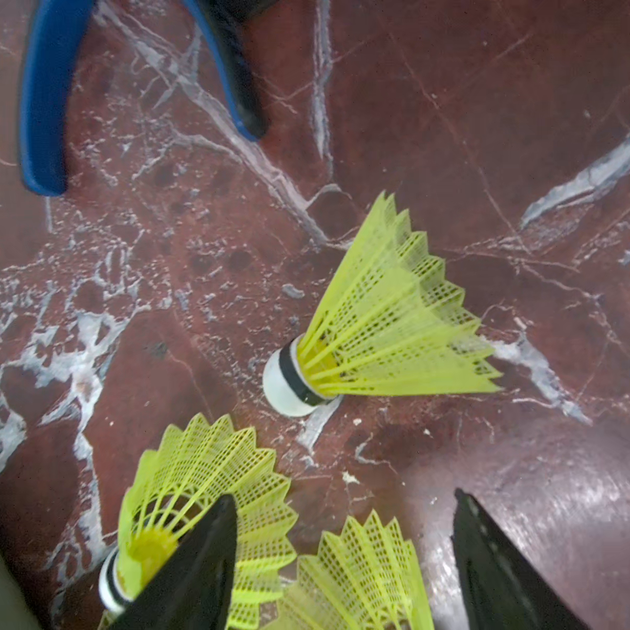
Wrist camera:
Measured from the camera, the pinched shuttlecock near (x=357, y=587) is 14 cm away.
In the gripper's own frame, the pinched shuttlecock near (x=357, y=587)'s up/down displacement from the approach line is 7 cm down.
